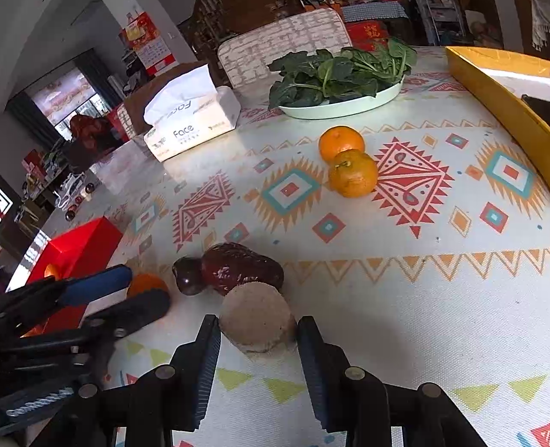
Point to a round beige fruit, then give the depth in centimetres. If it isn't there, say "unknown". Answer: (257, 317), 11 centimetres
